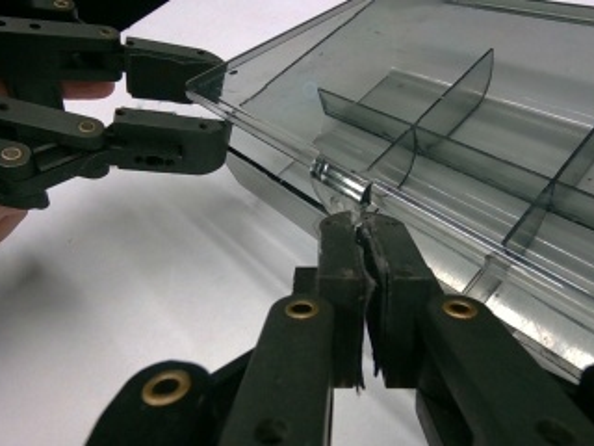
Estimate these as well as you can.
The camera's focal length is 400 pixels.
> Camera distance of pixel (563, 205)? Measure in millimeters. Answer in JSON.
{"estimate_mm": 135}
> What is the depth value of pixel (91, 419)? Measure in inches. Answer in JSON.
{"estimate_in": 6.5}
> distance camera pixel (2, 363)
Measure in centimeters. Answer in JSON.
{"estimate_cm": 19.9}
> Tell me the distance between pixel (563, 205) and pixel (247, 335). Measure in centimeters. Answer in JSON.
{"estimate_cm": 12.7}
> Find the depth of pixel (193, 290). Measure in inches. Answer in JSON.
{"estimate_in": 7.3}
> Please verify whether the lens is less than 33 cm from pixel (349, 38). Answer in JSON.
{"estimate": true}
